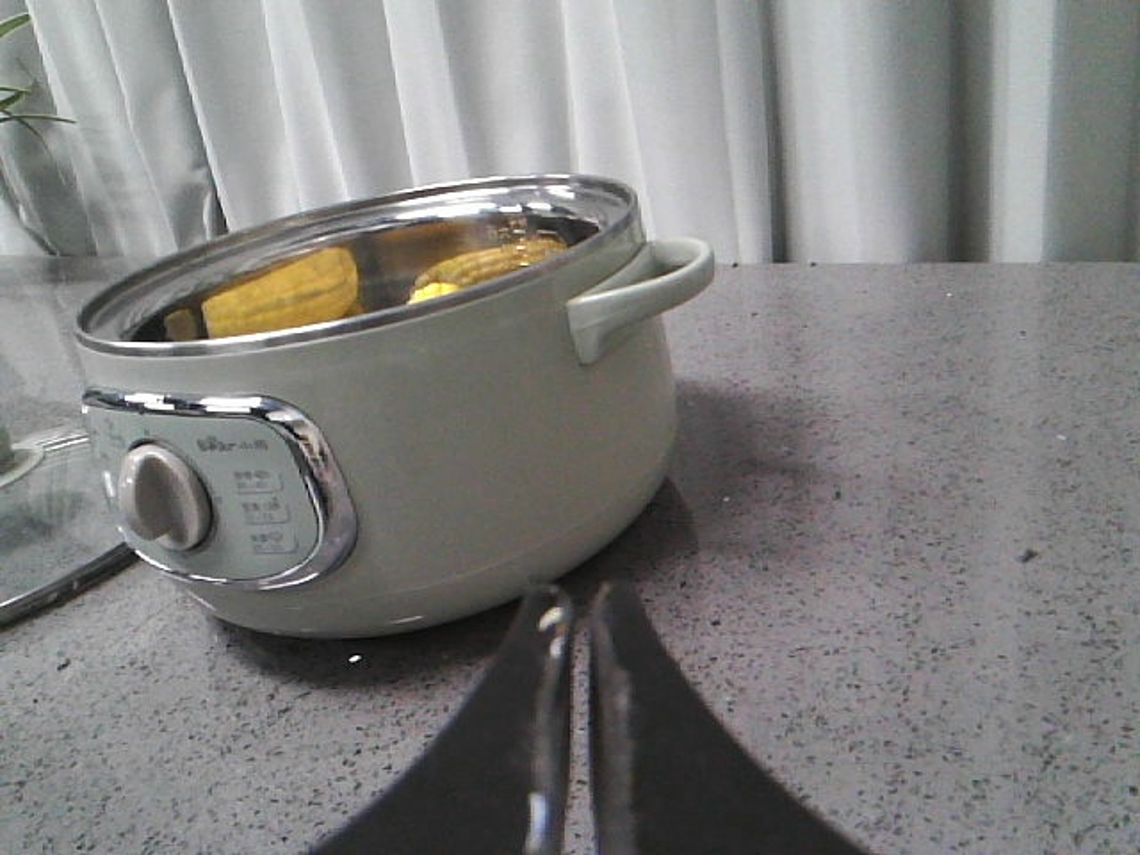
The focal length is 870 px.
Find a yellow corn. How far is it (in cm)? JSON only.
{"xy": [314, 289], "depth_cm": 46.5}
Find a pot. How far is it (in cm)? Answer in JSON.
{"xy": [389, 464], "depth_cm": 29.6}
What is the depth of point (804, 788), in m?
0.257
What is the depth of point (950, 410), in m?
0.452
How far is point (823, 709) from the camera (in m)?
0.282
